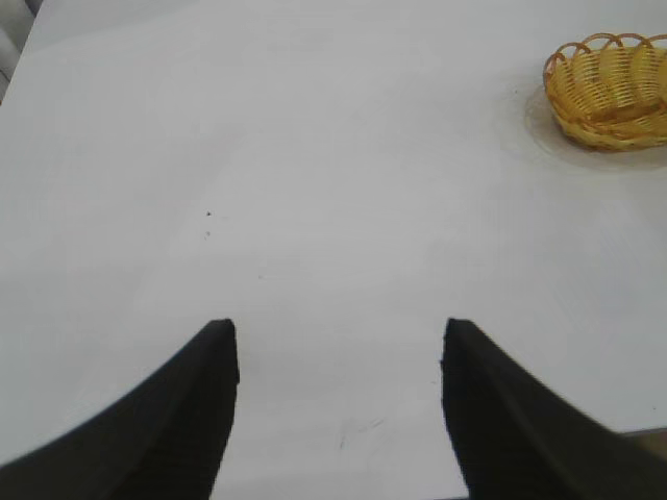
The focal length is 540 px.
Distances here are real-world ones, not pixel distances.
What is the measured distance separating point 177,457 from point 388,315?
30.2 centimetres

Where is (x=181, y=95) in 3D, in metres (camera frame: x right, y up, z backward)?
(-0.149, 0.133, -0.510)

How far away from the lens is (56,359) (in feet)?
1.183

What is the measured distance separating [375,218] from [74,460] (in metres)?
0.365

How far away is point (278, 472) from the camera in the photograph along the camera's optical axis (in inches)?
12.58

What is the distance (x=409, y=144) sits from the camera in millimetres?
471

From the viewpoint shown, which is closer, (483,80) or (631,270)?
(631,270)

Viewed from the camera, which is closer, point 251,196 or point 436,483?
point 436,483

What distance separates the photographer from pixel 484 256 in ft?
1.321

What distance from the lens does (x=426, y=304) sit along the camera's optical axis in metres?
0.381

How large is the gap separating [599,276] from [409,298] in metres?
0.139

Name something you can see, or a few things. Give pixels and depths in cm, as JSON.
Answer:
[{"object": "basket", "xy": [610, 88], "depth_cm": 46.5}]

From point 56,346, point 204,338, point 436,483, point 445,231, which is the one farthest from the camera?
point 445,231

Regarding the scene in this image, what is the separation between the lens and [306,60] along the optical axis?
0.538 metres

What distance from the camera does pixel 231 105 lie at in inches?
19.75

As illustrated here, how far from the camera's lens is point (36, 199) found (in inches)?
17.32

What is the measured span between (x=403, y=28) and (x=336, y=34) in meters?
0.072

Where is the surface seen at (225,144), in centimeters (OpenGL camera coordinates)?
(-10.0, 8.1, -47.3)
